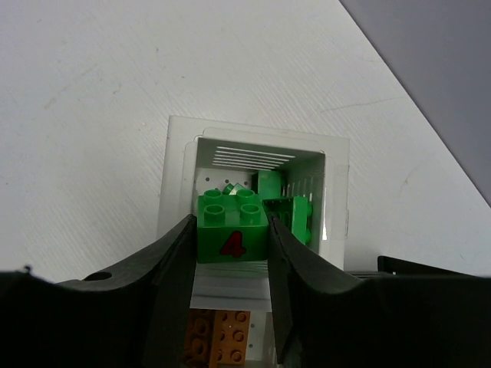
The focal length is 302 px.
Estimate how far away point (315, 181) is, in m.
0.19
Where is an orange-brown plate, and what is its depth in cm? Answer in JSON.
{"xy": [223, 337], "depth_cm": 24.6}
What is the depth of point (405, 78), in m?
0.33
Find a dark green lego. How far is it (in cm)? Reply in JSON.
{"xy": [231, 230], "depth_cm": 12.7}
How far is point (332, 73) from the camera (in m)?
0.32
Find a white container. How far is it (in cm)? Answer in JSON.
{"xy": [178, 176], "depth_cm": 16.3}
